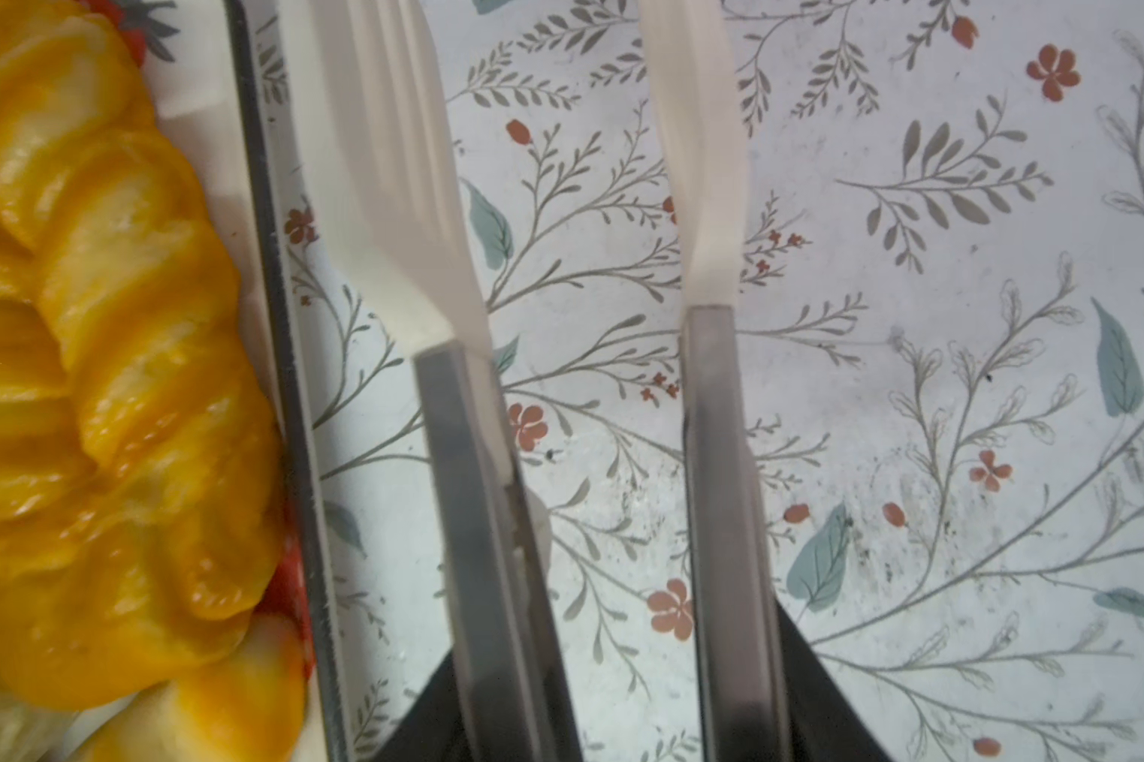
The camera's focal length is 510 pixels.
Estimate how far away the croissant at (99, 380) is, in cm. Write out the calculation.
Physical size ≈ 19.7 cm
Edge pixels: (99, 15), (99, 704)
Size in pixels = 704 - 15 = 689 px
Depth = focal length · physical size / size in pixels = 510 · 19.7 / 689 = 14.6 cm
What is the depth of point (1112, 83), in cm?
16.6
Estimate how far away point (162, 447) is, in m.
0.143
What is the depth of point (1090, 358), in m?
0.162
